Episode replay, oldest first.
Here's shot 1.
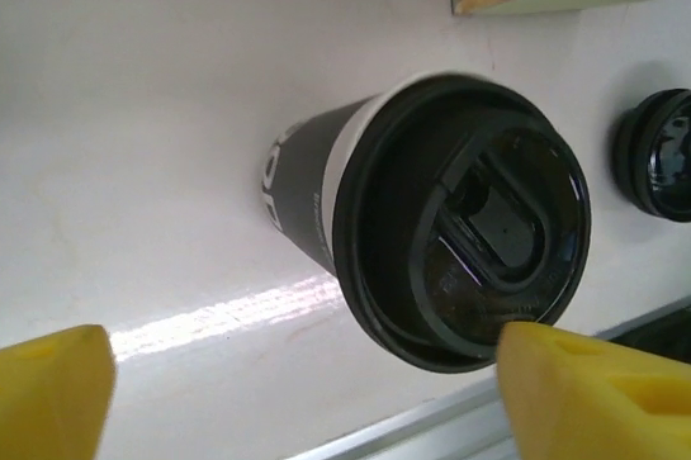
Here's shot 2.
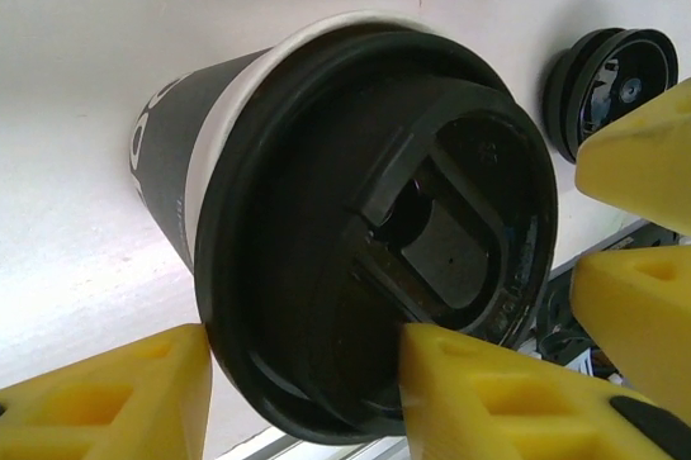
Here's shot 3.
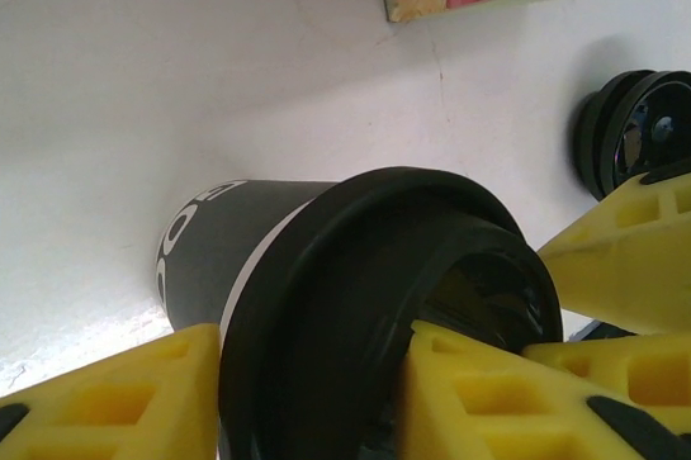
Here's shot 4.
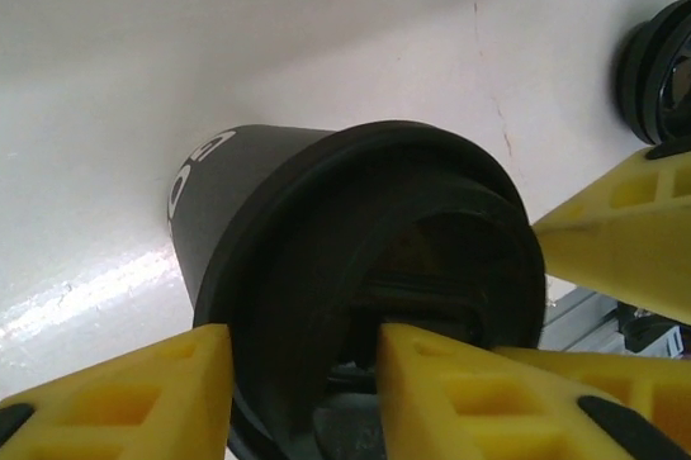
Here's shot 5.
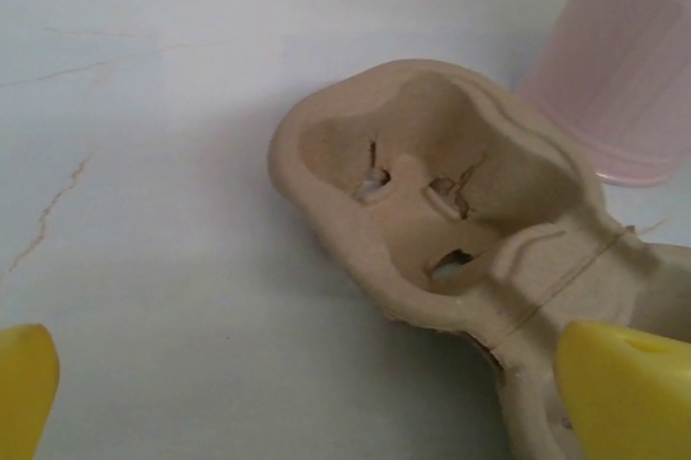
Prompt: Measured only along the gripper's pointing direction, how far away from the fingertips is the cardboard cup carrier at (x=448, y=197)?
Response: 0.121 m.

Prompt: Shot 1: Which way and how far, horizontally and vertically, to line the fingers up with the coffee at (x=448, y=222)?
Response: 0.038 m right, then 0.001 m up.

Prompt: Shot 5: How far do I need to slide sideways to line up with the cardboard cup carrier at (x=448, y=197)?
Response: 0.064 m right.

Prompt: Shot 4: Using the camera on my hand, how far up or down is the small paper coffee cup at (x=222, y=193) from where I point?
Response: 0.005 m up.

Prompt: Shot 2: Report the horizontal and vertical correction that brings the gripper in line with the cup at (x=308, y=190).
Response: 0.001 m right, then 0.032 m up.

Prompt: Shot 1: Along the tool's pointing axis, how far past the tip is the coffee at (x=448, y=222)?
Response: 0.043 m.

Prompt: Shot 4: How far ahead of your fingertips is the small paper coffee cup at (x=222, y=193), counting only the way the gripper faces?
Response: 0.051 m.

